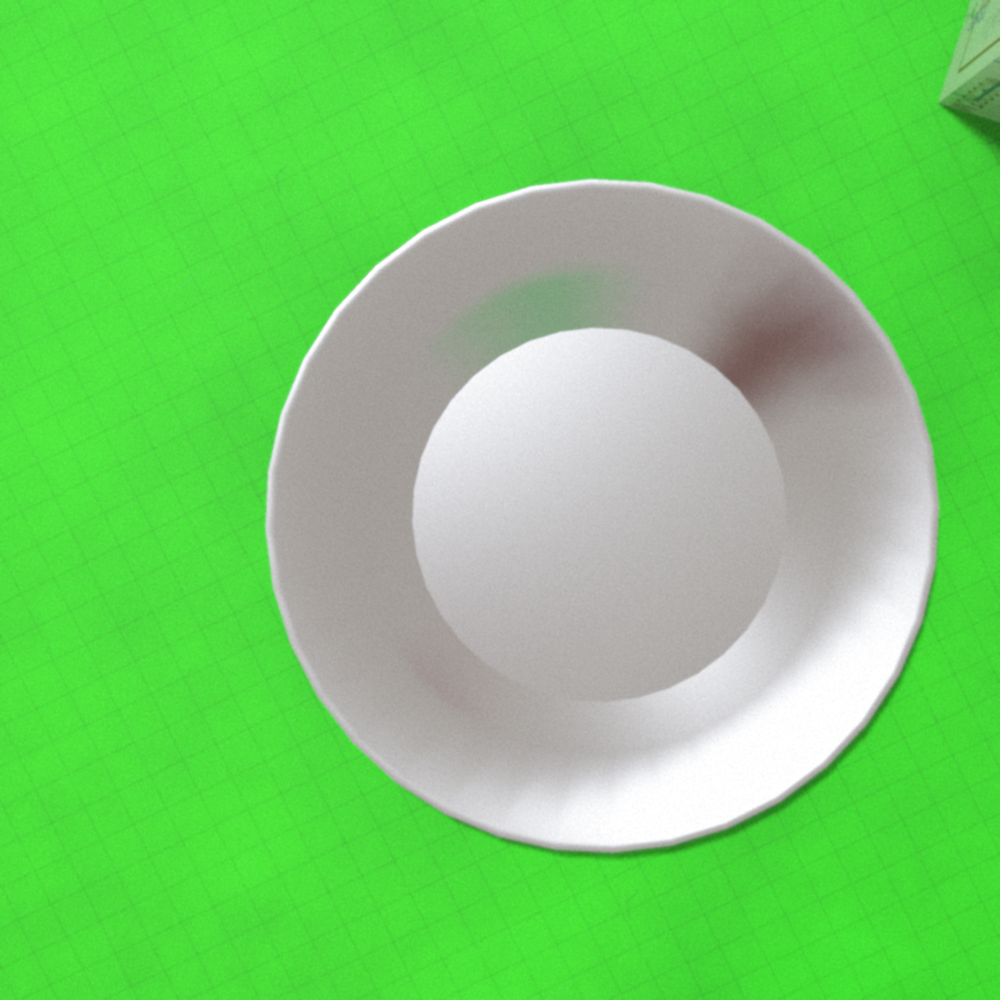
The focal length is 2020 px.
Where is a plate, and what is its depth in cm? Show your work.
Location: (602, 516)
Opposite edges: (302, 665), (902, 366)
Apparent size = √((902 - 302)² + (665 - 366)²) = 670 px
Actual size ≈ 21.1 cm
Depth = focal length × actual size / apparent size = 2020 × 21.1 / 670 = 63.6 cm
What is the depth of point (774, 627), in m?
0.651
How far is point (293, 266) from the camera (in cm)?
65.4
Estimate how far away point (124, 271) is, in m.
0.654
